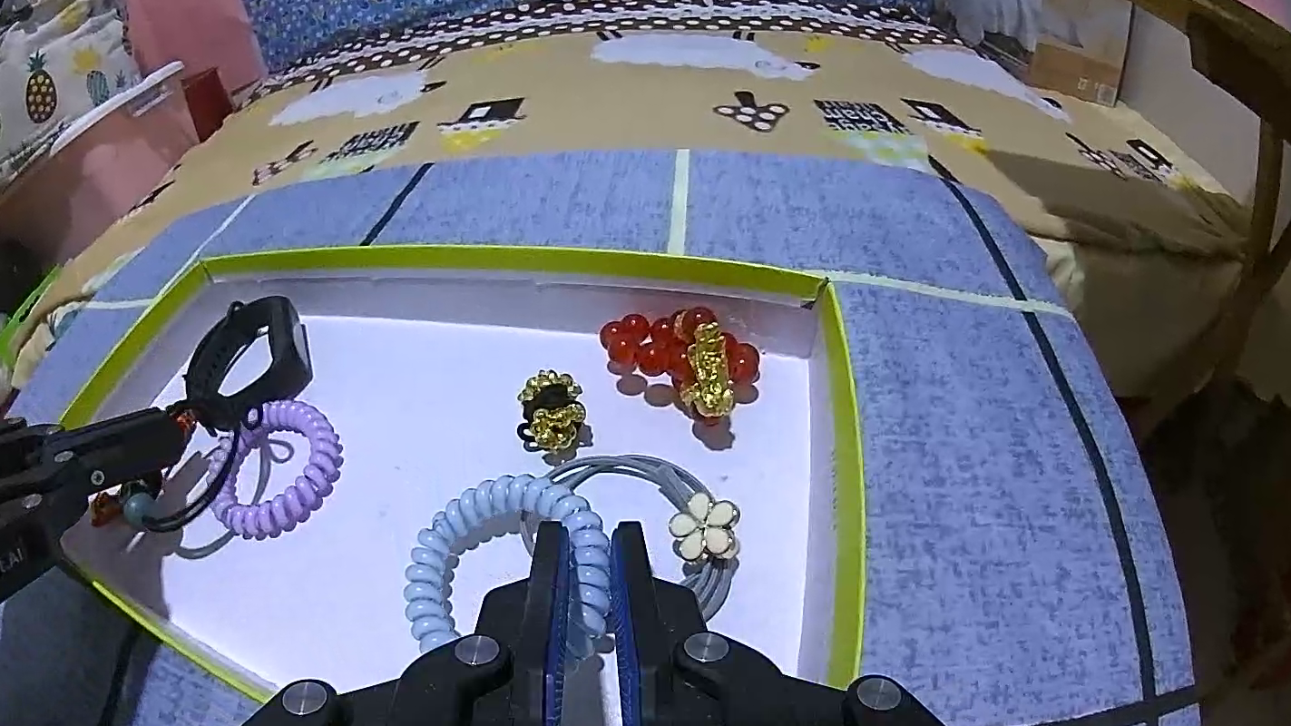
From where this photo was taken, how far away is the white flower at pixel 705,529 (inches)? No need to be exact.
Its depth is about 5 in.
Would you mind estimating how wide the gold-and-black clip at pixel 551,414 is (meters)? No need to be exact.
0.02 m or so.
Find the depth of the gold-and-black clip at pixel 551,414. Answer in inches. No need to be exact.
The camera is 6 in from the gold-and-black clip at pixel 551,414.
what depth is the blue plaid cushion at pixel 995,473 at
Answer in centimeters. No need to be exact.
14 cm.
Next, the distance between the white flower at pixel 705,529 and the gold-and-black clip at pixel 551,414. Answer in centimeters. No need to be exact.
Close to 5 cm.
